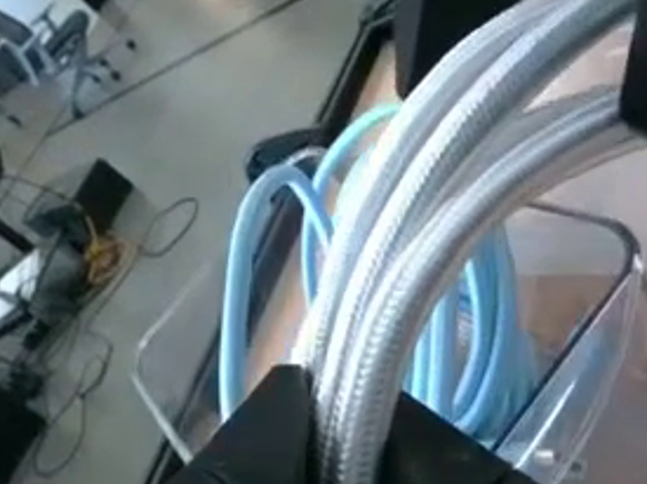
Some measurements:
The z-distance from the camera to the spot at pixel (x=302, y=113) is 2.80 metres.
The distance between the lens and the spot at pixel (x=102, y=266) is 3.15 metres.
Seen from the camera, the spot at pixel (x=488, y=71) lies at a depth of 0.10 metres.
